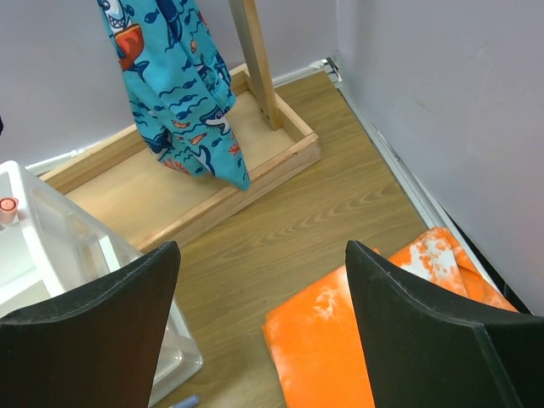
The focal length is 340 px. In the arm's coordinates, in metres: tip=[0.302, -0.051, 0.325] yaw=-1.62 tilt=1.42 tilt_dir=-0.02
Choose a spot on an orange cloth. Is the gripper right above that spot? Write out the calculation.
Orange cloth: at (310, 331)
Where the gripper would land: (310, 345)
Error right in the image ≈ 0.001 m
Error up in the image ≈ 0.015 m
Image right, in the arm's axes = (cos(yaw), sin(yaw)) = (cos(-1.62), sin(-1.62)) = (-0.049, -0.999)
Image up, in the arm's axes = (-sin(yaw), cos(yaw)) = (0.999, -0.049)
Move = error right × image right + error up × image up = 0.001 × (-0.049, -0.999) + 0.015 × (0.999, -0.049) = (0.015, -0.002) m
Goal = tip + move = (0.302, -0.051) + (0.015, -0.002) = (0.317, -0.053) m
Distance to move = √(0.015² + (-0.002)²) = 0.015 m
Lined up (within 0.02 m)? 0.015 < 0.02, so yes
